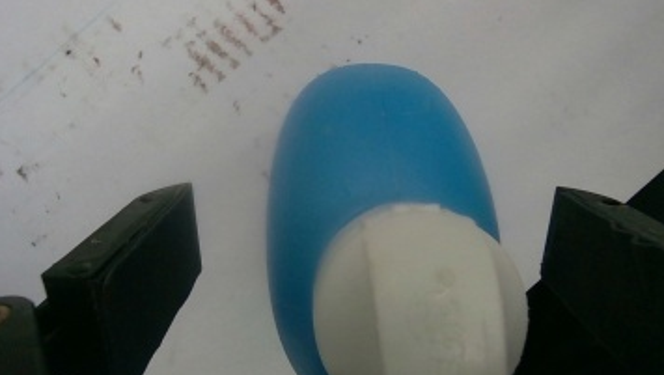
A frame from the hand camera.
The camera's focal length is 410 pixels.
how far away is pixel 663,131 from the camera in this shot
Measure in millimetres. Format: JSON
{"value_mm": 258}
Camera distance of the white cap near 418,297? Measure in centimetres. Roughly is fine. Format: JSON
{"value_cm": 5}
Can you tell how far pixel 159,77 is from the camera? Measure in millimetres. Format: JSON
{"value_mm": 237}
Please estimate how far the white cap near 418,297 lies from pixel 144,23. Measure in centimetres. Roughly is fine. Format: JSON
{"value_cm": 25}
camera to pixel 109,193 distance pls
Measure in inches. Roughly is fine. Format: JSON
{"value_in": 9}
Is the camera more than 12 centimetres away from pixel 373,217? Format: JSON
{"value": false}
